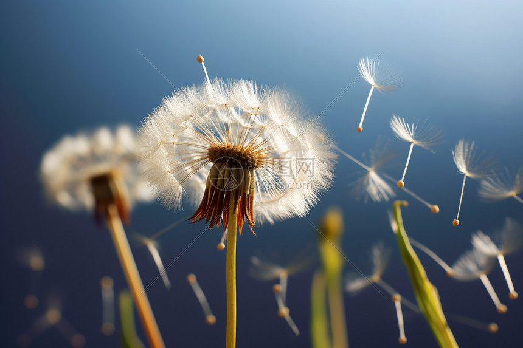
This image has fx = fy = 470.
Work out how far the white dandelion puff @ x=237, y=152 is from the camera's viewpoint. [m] It's about 0.105 metres away.
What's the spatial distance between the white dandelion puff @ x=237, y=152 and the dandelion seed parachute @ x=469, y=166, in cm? ~5.1 centimetres
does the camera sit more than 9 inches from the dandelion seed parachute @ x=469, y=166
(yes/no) No
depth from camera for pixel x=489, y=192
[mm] 103 millimetres.
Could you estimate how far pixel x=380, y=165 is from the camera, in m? It's about 0.102 metres away.
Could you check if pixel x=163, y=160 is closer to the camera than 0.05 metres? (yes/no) No
